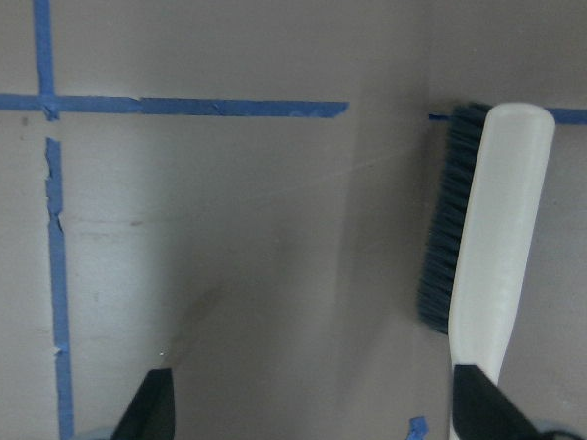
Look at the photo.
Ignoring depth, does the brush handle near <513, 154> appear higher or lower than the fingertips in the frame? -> The brush handle near <513, 154> is higher in the frame.
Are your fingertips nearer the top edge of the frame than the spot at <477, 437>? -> Yes.
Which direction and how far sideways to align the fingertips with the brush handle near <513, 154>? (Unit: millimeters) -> About 106 millimeters right, I think.
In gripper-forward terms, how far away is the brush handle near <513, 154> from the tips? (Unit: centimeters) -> Approximately 7.7 centimeters.
